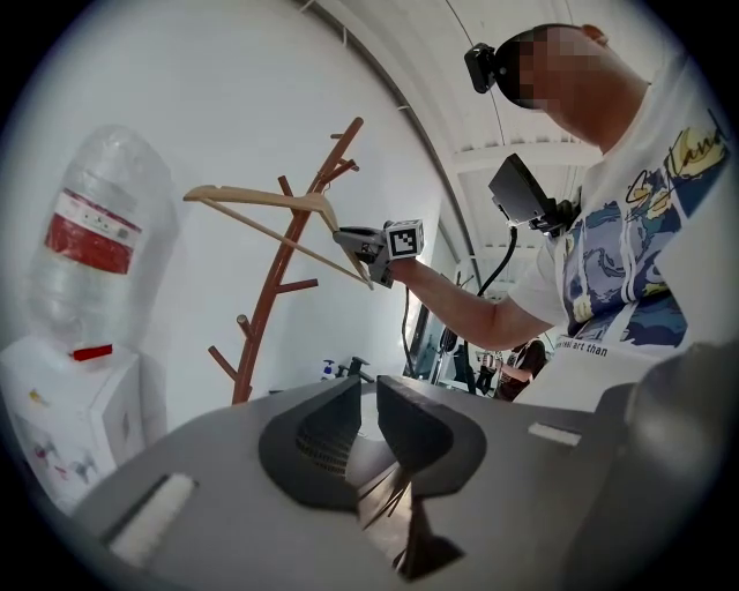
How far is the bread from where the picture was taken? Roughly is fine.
Not in frame
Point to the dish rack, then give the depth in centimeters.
No dish rack visible
Give me the depth of pixel [479, 313]. Roughly is fine.
Approx. 36cm
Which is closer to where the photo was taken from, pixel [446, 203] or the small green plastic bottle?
No small green plastic bottle in view
How far away from the viewer does pixel [363, 247] sit? Roughly is fine.
Approx. 38cm
